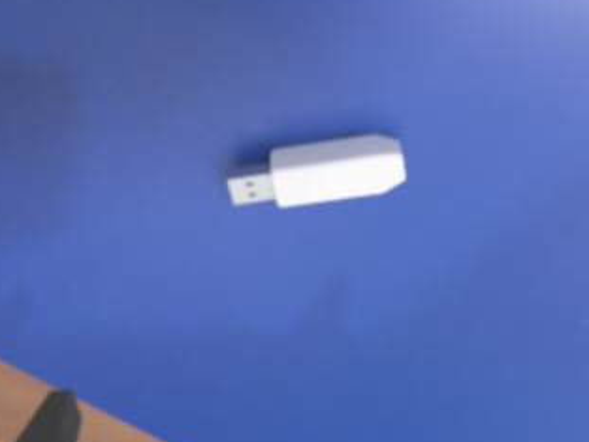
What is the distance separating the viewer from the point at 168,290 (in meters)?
0.254

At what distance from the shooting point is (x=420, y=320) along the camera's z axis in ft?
0.854

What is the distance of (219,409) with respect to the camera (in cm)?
28.7

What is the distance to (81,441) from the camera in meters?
0.299

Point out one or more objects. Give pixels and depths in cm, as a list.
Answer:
- plug (320, 172): 21.1 cm

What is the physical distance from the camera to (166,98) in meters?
0.212

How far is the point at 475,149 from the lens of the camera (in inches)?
8.68

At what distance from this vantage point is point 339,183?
21.3cm

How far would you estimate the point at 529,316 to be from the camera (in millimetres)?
259
